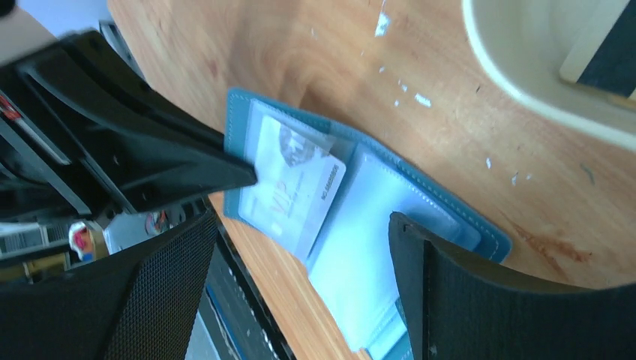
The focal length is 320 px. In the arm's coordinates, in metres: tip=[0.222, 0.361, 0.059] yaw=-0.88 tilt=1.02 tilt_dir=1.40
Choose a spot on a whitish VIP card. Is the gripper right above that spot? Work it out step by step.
Whitish VIP card: at (286, 202)
Where the gripper would land: (349, 208)
Offset right in the image ≈ -0.041 m
Offset up in the image ≈ -0.002 m
Image right, in the arm's axes = (cos(yaw), sin(yaw)) = (cos(-0.88), sin(-0.88)) = (0.637, -0.771)
Image up, in the arm's axes = (-sin(yaw), cos(yaw)) = (0.771, 0.637)
Move = offset right × image right + offset up × image up = -0.041 × (0.637, -0.771) + (-0.002) × (0.771, 0.637) = (-0.028, 0.030) m
New position = tip + move = (0.222, 0.361) + (-0.028, 0.030) = (0.194, 0.391) m
Length of the move = √((-0.028)² + 0.030²) = 0.041 m
Lined up (within 0.02 m)? 0.041 ≥ 0.02, so no
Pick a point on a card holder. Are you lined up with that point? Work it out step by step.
Card holder: at (385, 187)
Where the gripper would land: (349, 208)
Offset right in the image ≈ 0.023 m
Offset up in the image ≈ 0.015 m
Image right, in the arm's axes = (cos(yaw), sin(yaw)) = (cos(-0.88), sin(-0.88)) = (0.637, -0.771)
Image up, in the arm's axes = (-sin(yaw), cos(yaw)) = (0.771, 0.637)
Move = offset right × image right + offset up × image up = 0.023 × (0.637, -0.771) + 0.015 × (0.771, 0.637) = (0.026, -0.008) m
New position = tip + move = (0.222, 0.361) + (0.026, -0.008) = (0.248, 0.353) m
Length of the move = √(0.026² + (-0.008)²) = 0.027 m
Lined up (within 0.02 m)? 0.027 ≥ 0.02, so no
